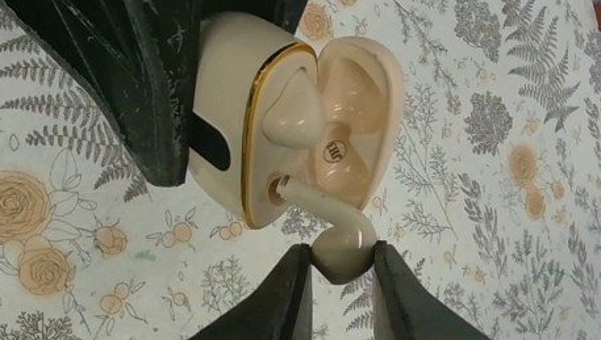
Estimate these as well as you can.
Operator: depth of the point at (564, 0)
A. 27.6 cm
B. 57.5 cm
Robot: B. 57.5 cm
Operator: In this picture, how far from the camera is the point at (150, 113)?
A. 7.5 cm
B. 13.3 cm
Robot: B. 13.3 cm
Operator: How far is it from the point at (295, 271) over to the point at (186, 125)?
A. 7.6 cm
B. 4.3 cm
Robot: B. 4.3 cm
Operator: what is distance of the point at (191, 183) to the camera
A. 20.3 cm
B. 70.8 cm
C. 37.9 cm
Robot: C. 37.9 cm
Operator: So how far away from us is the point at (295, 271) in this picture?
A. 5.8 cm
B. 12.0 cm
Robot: B. 12.0 cm
